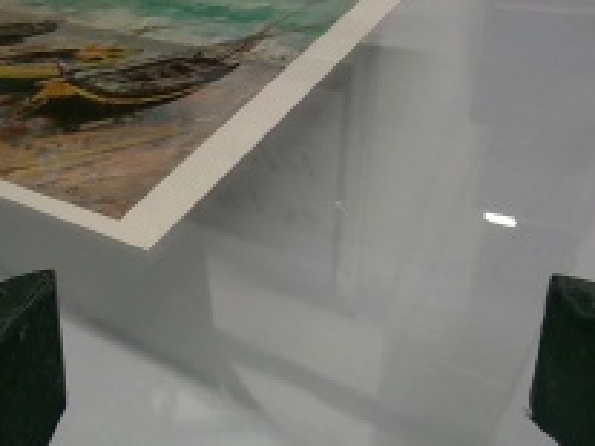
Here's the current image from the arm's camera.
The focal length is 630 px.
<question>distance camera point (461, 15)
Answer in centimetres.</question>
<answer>22.9 centimetres</answer>
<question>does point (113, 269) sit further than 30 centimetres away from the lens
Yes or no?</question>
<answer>no</answer>
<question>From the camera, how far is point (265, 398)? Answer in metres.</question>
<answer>0.158 metres</answer>
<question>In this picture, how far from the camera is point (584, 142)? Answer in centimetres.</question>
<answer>18.4 centimetres</answer>
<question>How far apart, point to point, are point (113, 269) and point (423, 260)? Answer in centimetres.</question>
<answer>9.7 centimetres</answer>
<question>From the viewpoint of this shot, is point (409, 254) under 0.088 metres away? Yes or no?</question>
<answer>no</answer>
